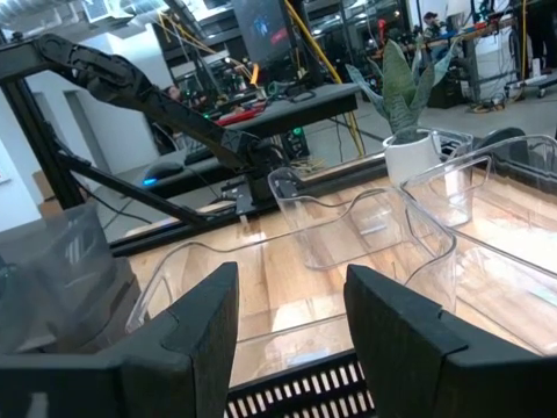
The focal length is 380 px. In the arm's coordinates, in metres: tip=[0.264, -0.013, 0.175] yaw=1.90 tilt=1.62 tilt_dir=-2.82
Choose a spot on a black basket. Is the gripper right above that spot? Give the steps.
Black basket: pixel (318, 389)
Where the gripper would land: below the image
Offset right in the image ≈ -0.014 m
Offset up in the image ≈ 0.115 m
Image right, in the arm's axes = (cos(yaw), sin(yaw)) = (cos(1.90), sin(1.90)) = (-0.323, 0.946)
Image up, in the arm's axes = (-sin(yaw), cos(yaw)) = (-0.946, -0.323)
Move = offset right × image right + offset up × image up = -0.014 × (-0.323, 0.946) + 0.115 × (-0.946, -0.323) = (-0.104, -0.050) m
Goal = tip + move = (0.264, -0.013) + (-0.104, -0.050) = (0.160, -0.063) m
Distance to move = √((-0.104)² + (-0.050)²) = 0.115 m
Lined up (within 0.02 m)? 0.115 ≥ 0.02, so no
